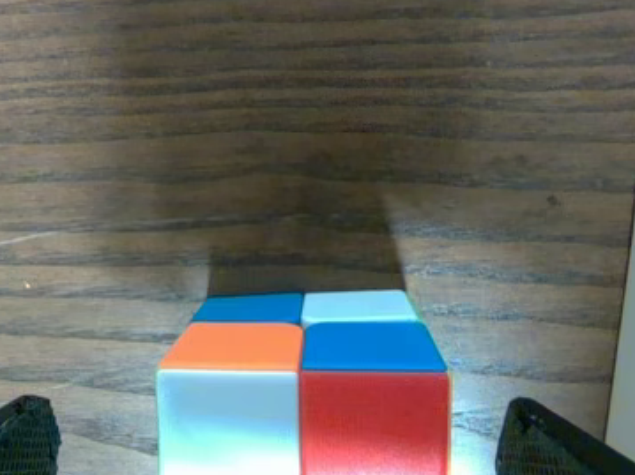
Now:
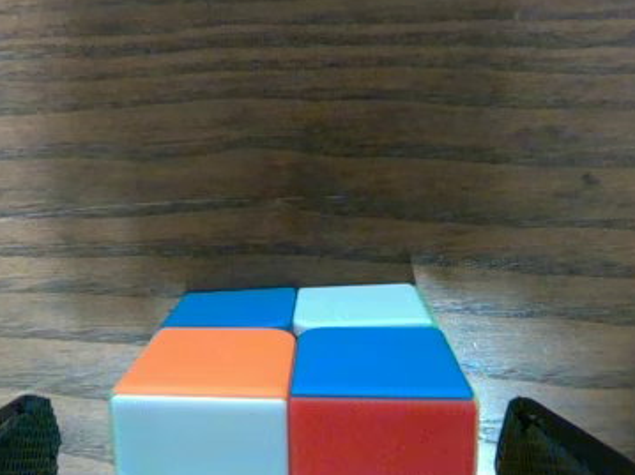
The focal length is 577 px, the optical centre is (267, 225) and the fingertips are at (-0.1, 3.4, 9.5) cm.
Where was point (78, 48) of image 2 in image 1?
[119, 87]
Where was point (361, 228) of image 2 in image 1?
[359, 242]
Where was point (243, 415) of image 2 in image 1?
[262, 385]
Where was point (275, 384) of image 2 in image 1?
[288, 361]
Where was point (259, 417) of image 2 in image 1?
[275, 386]
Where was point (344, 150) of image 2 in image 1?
[344, 175]
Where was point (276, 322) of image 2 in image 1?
[287, 318]
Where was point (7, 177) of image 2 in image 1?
[54, 196]
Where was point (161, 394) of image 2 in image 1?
[197, 368]
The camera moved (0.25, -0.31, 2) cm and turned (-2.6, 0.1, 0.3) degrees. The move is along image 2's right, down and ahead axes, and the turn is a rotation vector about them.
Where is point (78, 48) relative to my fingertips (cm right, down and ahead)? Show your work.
In image 1: (119, 87)
Lens distortion: small
Corrected for the turn = (119, 87) rotated by (2.6, -0.1, -0.3) degrees = (115, 60)
Parallax in x = 115 - 78 = 37 px
Pixels from centre = 115 - 267 = -152 px
Depth = (focal length * move right - pixels from centre * move ahead) / parallax = (577 * 0.25 - (-152) * 2) / 37 = (144.25 - (-304)) / 37 = 448.25 / 37 = 12.1 cm
Right of the camera = (x - centre x) * depth / focal length = (78 - 267) * 12.1 / 577 = -4.0 cm
Down from the camera = (y - centre y) * depth / focal length = (48 - 225) * 12.1 / 577 = -3.7 cm
From the fingertips = (right, down, depth) - fingertips = (-4.0, -3.7, 12.1) - (-0.1, 3.4, 9.5) = (-3.9, -7.1, 2.6) cm
Between the fingers? no
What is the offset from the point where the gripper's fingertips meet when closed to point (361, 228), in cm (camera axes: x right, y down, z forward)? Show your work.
In image 1: (359, 242)
Lens distortion: small
Corrected for the turn = (359, 242) rotated by (2.6, -0.1, -0.3) degrees = (358, 215)
Parallax in y = 215 - 228 = -13 px
Pixels from centre = 215 - 225 = -10 px
Depth = (focal length * move down - pixels from centre * move ahead) / parallax = (577 * (-0.31) - (-10) * 2) / (-13) = (-178.87 - (-20)) / (-13) = -158.87 / (-13) = 12.2 cm
Right of the camera = (x - centre x) * depth / focal length = (361 - 267) * 12.2 / 577 = 2.0 cm
Down from the camera = (y - centre y) * depth / focal length = (228 - 225) * 12.2 / 577 = 0.1 cm
From the fingertips = (right, down, depth) - fingertips = (2.0, 0.1, 12.2) - (-0.1, 3.4, 9.5) = (2.1, -3.3, 2.7) cm
Between the fingers? no
